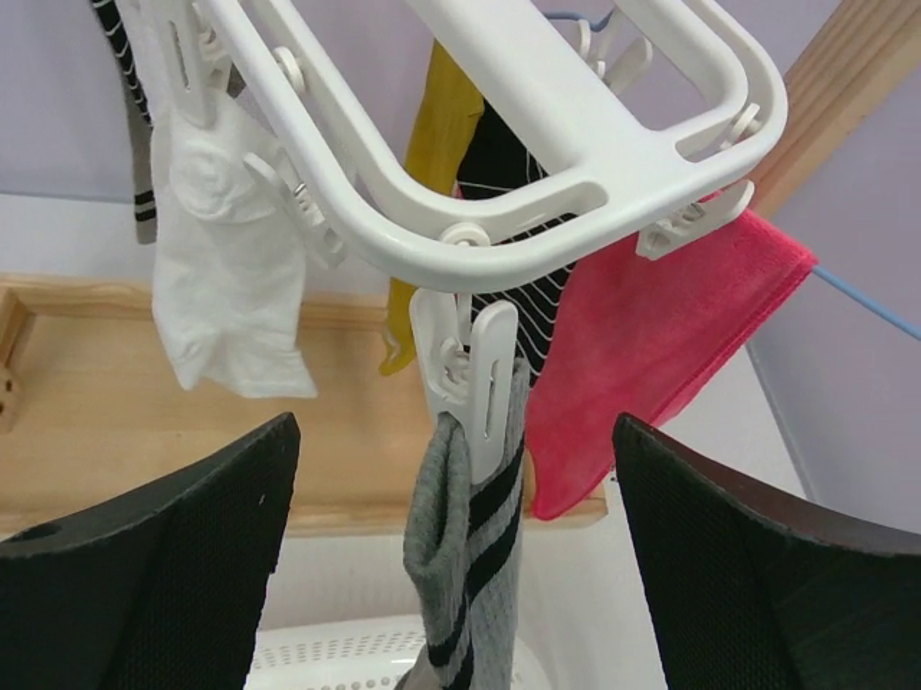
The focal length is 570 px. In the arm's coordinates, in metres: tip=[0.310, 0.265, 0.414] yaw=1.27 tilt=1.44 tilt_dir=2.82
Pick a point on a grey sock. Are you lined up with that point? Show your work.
Grey sock: pixel (478, 557)
Going straight down, the gripper lands at: (450, 424)
Gap right in the picture ≈ 0.011 m
Gap up in the picture ≈ -0.029 m
Picture right, in the arm's axes = (cos(yaw), sin(yaw)) = (cos(1.27), sin(1.27)) = (0.296, 0.955)
Picture up, in the arm's axes = (-sin(yaw), cos(yaw)) = (-0.955, 0.296)
Move = gap right * picture right + gap up * picture up = 0.011 * (0.296, 0.955) + (-0.029) * (-0.955, 0.296) = (0.031, 0.002) m
Goal = tip + move = (0.310, 0.265) + (0.031, 0.002) = (0.341, 0.267) m
Distance to move = sqrt(0.031^2 + 0.002^2) = 0.031 m
Lined up (within 0.02 m)? 0.031 >= 0.02, so no
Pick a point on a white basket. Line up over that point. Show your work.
White basket: pixel (353, 654)
Going straight down, the gripper lands at: (450, 424)
Gap right in the picture ≈ -0.008 m
Gap up in the picture ≈ -0.029 m
Picture right, in the arm's axes = (cos(yaw), sin(yaw)) = (cos(1.27), sin(1.27)) = (0.296, 0.955)
Picture up, in the arm's axes = (-sin(yaw), cos(yaw)) = (-0.955, 0.296)
Move = gap right * picture right + gap up * picture up = -0.008 * (0.296, 0.955) + (-0.029) * (-0.955, 0.296) = (0.025, -0.016) m
Goal = tip + move = (0.310, 0.265) + (0.025, -0.016) = (0.335, 0.249) m
Distance to move = sqrt(0.025^2 + (-0.016)^2) = 0.030 m
Lined up before moving (within 0.02 m)? 0.030 >= 0.02, so no
